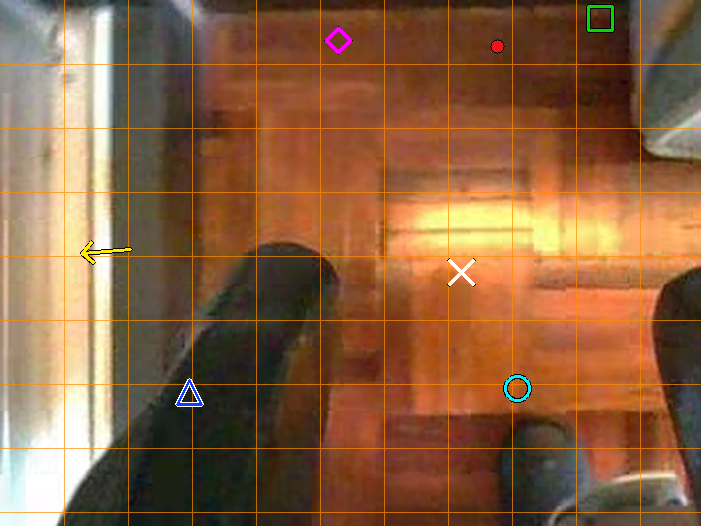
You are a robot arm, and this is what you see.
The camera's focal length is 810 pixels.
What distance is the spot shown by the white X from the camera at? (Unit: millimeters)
Roughly 672 millimetres
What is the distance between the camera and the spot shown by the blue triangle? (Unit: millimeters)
Roughly 71 millimetres
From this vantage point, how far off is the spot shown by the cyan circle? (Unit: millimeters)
Roughly 656 millimetres
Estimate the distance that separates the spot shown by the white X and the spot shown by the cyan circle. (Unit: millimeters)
Roughly 106 millimetres
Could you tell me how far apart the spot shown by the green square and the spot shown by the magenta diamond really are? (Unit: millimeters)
Roughly 222 millimetres
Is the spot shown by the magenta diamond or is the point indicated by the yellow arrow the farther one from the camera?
The spot shown by the magenta diamond
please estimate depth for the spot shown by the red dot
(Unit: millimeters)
Roughly 672 millimetres
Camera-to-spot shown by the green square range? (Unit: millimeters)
Roughly 653 millimetres
